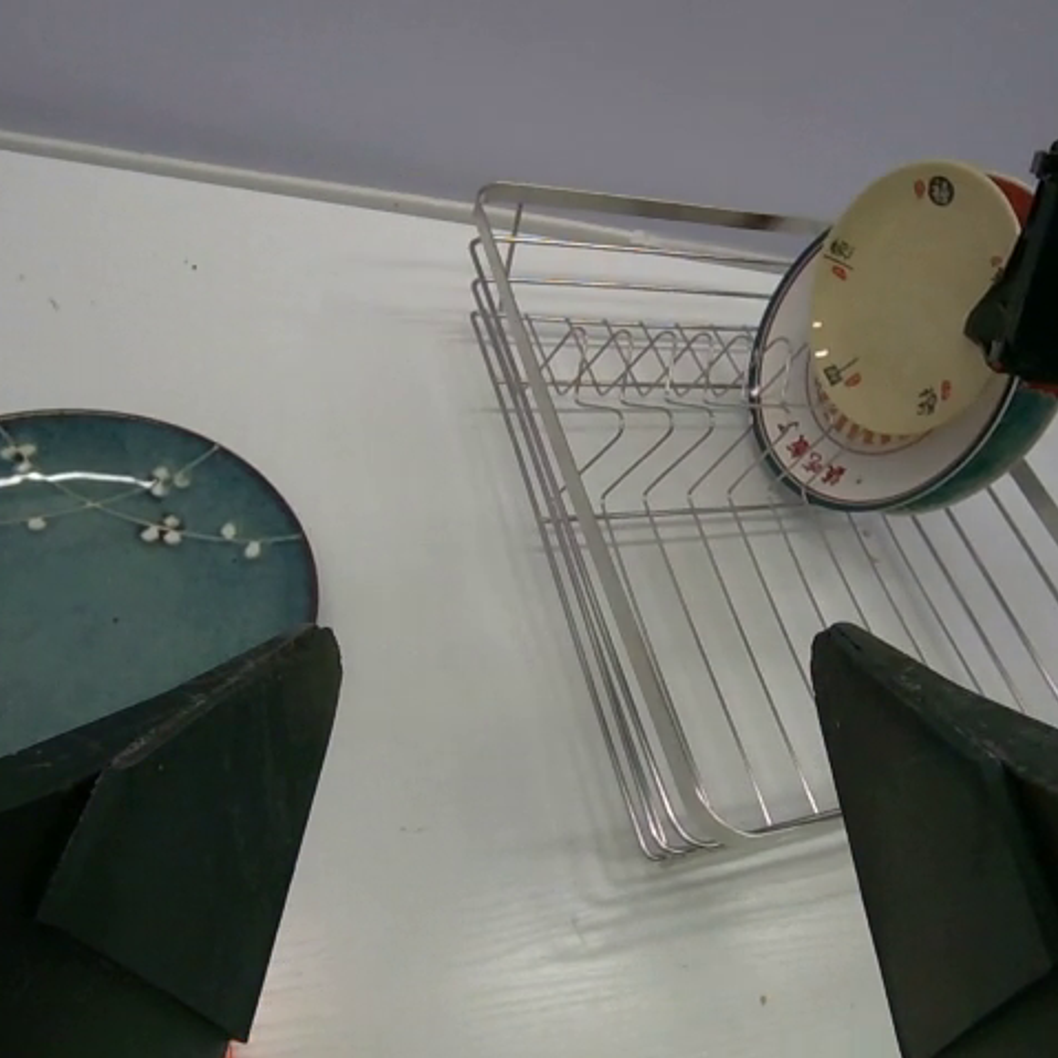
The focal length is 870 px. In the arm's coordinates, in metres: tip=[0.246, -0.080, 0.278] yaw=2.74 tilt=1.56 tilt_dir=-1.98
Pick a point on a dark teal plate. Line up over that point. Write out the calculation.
Dark teal plate: at (73, 575)
Spot straight below the gripper: (384, 971)
Gap right in the image ~ -0.167 m
Gap up in the image ~ 0.152 m
Image right, in the arm's axes = (cos(yaw), sin(yaw)) = (cos(2.74), sin(2.74)) = (-0.920, 0.391)
Image up, in the arm's axes = (-sin(yaw), cos(yaw)) = (-0.391, -0.920)
Move = gap right * image right + gap up * image up = -0.167 * (-0.920, 0.391) + 0.152 * (-0.391, -0.920) = (0.094, -0.205) m
Target = tip + move = (0.246, -0.080) + (0.094, -0.205) = (0.340, -0.285) m
Distance to move = sqrt(0.094**2 + (-0.205)**2) = 0.226 m
Lined up before the move (within 0.02 m)? 0.226 >= 0.02, so no
